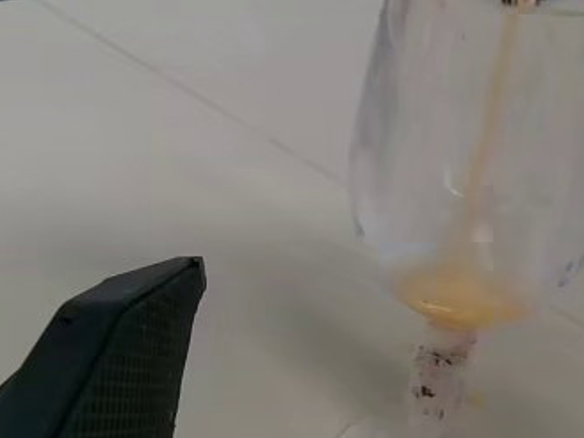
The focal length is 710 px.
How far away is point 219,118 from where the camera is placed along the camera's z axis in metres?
0.499

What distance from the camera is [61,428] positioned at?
0.063m

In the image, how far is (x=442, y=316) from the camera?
18.1cm

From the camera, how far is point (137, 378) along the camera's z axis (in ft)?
0.257

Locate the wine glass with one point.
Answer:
(492,196)

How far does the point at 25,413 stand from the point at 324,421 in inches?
8.68

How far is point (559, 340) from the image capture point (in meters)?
0.308

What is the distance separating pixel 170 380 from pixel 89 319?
0.057ft

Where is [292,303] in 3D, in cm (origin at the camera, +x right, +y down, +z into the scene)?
(0.1, 3.9, 32.8)

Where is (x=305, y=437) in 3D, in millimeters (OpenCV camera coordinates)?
(6, 82, 267)

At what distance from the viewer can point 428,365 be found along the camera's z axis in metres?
0.202

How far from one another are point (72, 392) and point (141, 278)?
0.027 meters

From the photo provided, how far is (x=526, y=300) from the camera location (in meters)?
0.175

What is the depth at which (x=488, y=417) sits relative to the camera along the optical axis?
271 millimetres
